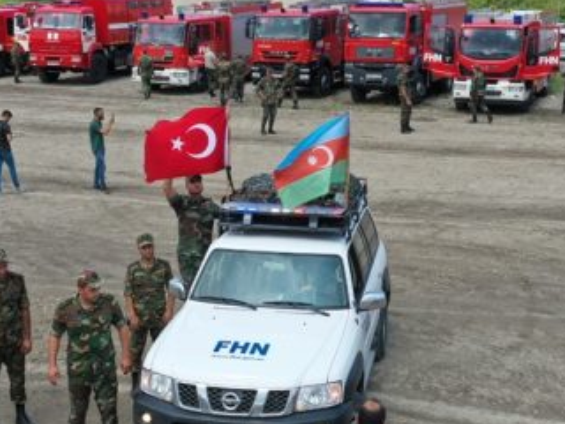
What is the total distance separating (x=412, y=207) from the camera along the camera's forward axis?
55.4 ft

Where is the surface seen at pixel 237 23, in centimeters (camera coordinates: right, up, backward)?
(-162, 677, -3514)

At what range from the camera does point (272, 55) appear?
2972cm

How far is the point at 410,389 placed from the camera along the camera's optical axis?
9.49 metres

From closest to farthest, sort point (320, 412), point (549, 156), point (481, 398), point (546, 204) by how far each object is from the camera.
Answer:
1. point (320, 412)
2. point (481, 398)
3. point (546, 204)
4. point (549, 156)

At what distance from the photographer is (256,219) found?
9.01 m

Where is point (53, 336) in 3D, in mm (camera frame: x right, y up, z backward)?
(-1831, -997, -7850)

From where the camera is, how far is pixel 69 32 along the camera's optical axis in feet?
108

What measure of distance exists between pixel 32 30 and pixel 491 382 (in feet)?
88.3

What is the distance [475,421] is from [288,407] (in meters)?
2.40

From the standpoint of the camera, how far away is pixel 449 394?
9.36 metres

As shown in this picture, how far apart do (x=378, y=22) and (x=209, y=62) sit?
6101 mm

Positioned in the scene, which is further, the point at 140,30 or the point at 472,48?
the point at 140,30

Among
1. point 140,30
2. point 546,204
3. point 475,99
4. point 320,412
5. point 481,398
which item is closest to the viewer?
point 320,412

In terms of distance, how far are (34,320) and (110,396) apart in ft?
13.1

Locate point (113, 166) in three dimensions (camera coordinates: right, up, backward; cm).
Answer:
(-352, 94, -2046)

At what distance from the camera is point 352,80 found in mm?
28560

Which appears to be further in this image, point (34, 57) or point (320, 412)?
point (34, 57)

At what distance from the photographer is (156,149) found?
1004cm

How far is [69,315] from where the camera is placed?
301 inches

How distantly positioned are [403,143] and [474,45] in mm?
5786

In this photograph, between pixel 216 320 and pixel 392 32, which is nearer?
pixel 216 320

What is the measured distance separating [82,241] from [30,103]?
1596 centimetres
